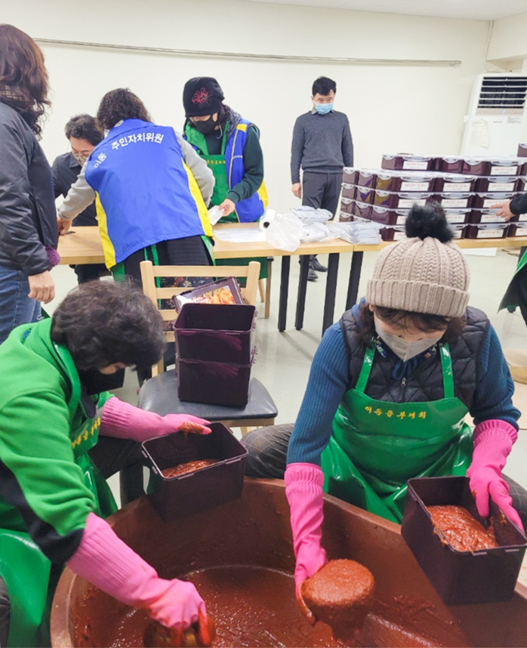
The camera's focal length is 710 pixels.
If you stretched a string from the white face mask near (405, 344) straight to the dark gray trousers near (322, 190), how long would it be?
I get 11.1ft.
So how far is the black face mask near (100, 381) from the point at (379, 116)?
Just about 15.4ft.
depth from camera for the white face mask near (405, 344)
The depth is 4.8ft.
